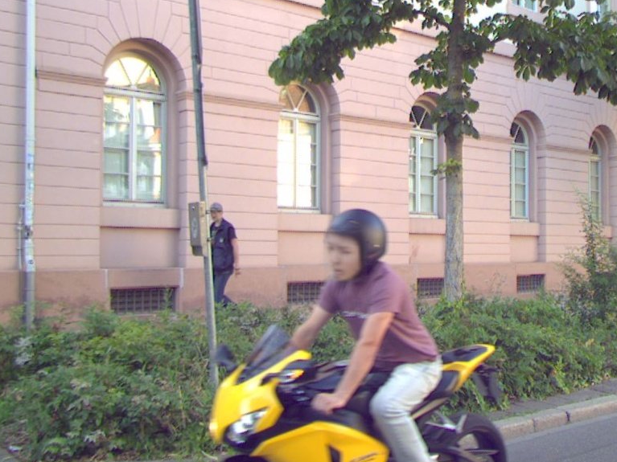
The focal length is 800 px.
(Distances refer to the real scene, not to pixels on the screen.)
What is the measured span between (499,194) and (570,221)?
8.55 ft

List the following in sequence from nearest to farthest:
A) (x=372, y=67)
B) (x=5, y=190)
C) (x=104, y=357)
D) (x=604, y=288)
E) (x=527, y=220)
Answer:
1. (x=104, y=357)
2. (x=5, y=190)
3. (x=604, y=288)
4. (x=372, y=67)
5. (x=527, y=220)

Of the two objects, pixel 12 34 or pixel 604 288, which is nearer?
pixel 12 34

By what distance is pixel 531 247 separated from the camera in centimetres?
1800

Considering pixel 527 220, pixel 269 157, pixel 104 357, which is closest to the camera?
pixel 104 357

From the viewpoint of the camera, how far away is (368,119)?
1473 centimetres

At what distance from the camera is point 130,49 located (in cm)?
1255

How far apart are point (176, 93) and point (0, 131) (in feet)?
9.22

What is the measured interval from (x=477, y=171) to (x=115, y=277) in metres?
8.10

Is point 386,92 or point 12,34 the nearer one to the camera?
point 12,34

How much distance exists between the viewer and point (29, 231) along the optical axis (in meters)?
11.0

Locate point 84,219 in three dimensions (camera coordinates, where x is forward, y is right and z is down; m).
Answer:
(11.63, -3.14, -0.15)

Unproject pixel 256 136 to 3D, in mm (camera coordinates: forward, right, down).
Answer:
(13308, -830, -1501)

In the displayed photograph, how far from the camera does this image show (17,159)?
11108mm

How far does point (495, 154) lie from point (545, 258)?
287 cm

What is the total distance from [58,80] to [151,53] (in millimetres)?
1725

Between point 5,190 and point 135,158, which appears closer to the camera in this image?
point 5,190

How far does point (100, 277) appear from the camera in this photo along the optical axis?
11630 mm

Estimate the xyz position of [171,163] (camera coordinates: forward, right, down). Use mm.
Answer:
(12711, -2100, -1019)

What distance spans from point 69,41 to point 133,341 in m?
6.09

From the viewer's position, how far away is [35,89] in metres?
11.2

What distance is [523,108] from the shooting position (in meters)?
17.8

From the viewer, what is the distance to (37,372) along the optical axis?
7571mm
